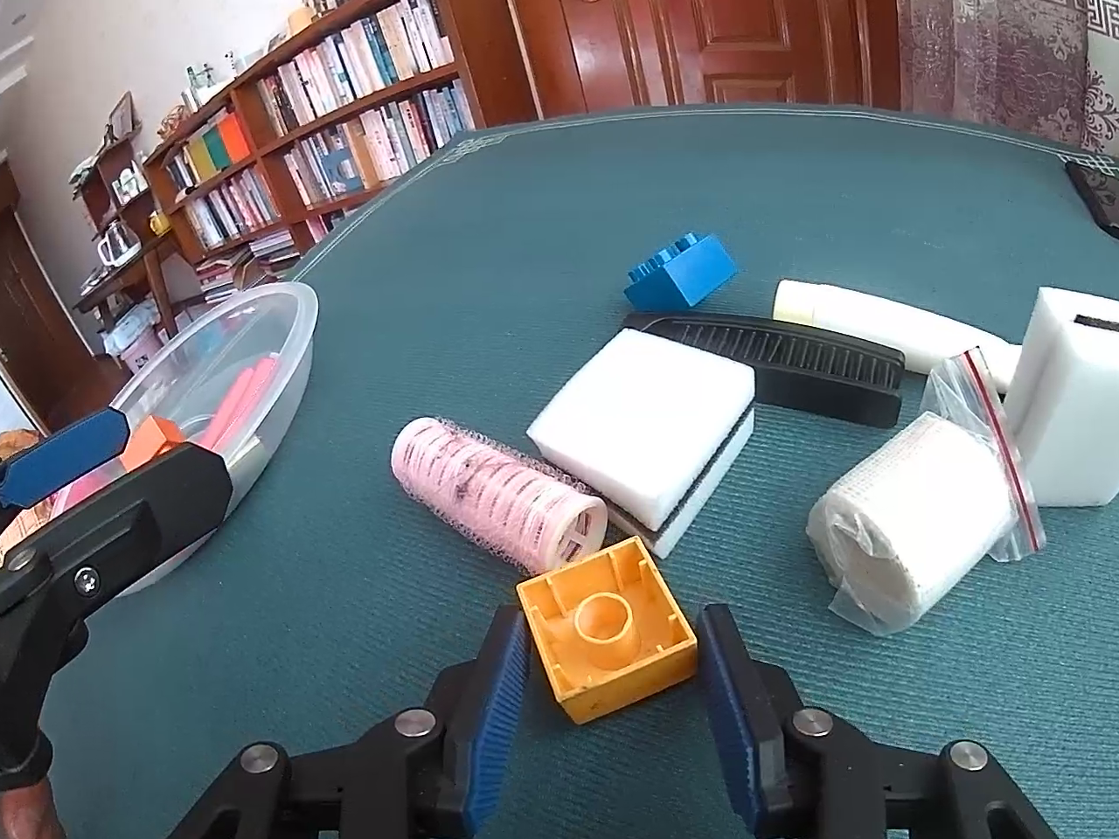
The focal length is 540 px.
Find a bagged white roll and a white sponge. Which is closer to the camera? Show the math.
Bagged white roll: at (944, 495), depth ≈ 9.8 cm
White sponge: at (652, 421), depth ≈ 14.0 cm
Compare the depths: 9.8 < 14.0
Closer: bagged white roll
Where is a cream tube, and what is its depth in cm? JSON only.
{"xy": [929, 338], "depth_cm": 15.2}
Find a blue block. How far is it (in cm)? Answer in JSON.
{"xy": [686, 271], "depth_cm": 18.2}
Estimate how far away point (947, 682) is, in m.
0.104
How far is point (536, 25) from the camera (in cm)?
88.4
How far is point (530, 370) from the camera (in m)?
0.209
